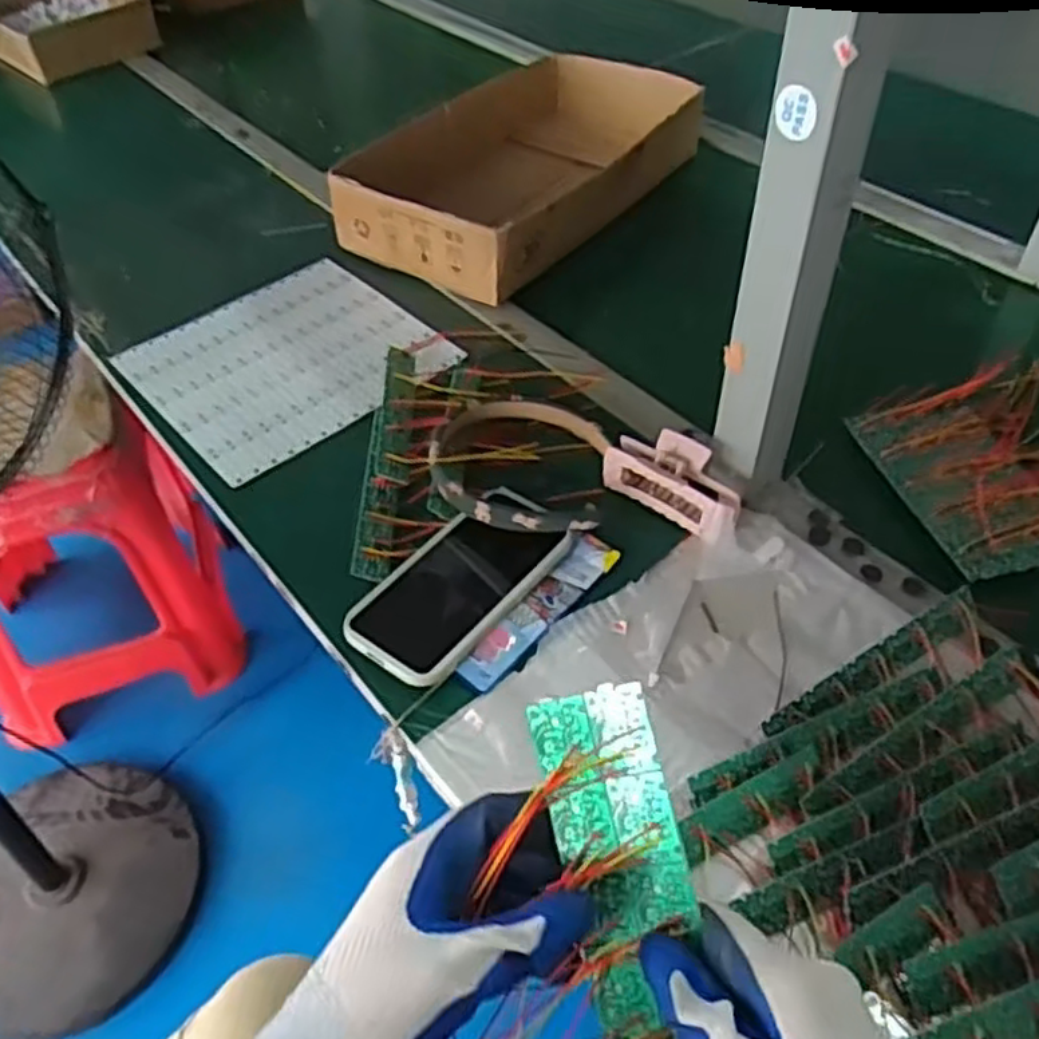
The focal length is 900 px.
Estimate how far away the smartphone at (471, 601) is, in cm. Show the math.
Edges: (567, 533), (417, 687)
Physical size parallel to the image plane: about 14.8 cm
Size in pixels = sqrt((567 - 417)^2 + (687 - 533)^2) = 215 px
Distance = focal length * physical size / size in pixels = 900 * 14.8 / 215 = 62.0 cm
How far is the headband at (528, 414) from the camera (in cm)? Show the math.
Edges: (428, 448), (608, 448)
Physical size parallel to the image plane: about 13.6 cm
Size in pixels = 608 - 428 = 180 px
Distance = focal length * physical size / size in pixels = 900 * 13.6 / 180 = 68.0 cm
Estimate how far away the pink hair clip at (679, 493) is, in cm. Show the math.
Edges: (607, 447), (737, 518)
Physical size parallel to the image plane: about 10.8 cm
Size in pixels = sqrt((737 - 607)^2 + (518 - 447)^2) = 148 px
Distance = focal length * physical size / size in pixels = 900 * 10.8 / 148 = 65.7 cm
